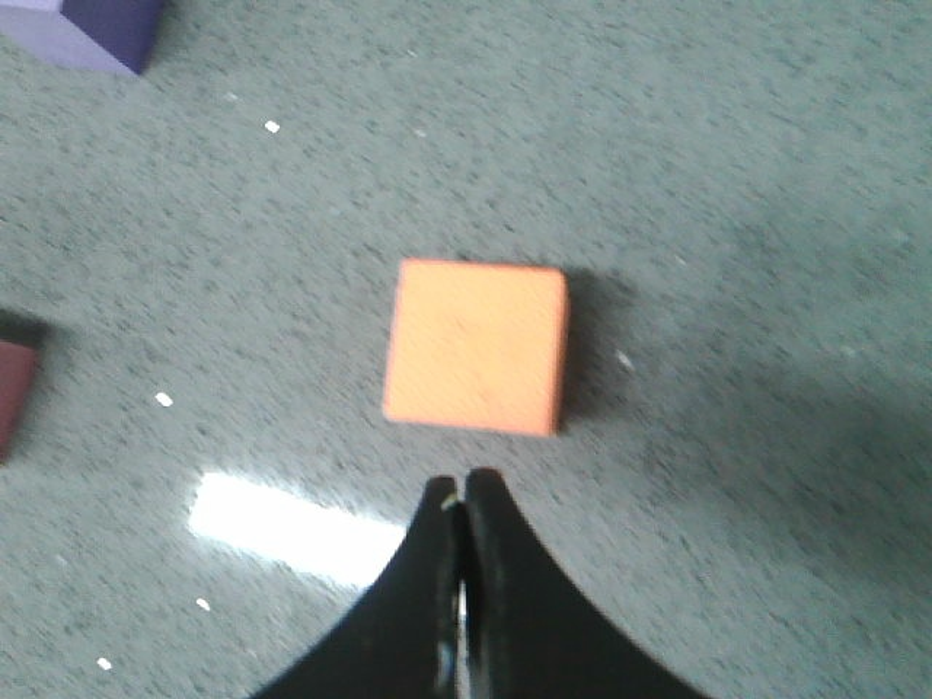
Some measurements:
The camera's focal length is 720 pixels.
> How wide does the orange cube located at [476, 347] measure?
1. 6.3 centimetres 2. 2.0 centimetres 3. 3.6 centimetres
1
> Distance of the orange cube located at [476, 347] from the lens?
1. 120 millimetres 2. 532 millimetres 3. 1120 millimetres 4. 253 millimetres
4
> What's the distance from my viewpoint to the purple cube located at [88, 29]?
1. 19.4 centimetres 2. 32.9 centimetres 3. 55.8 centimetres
2
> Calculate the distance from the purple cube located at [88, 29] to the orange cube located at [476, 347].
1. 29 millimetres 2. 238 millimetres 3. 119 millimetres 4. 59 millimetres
2
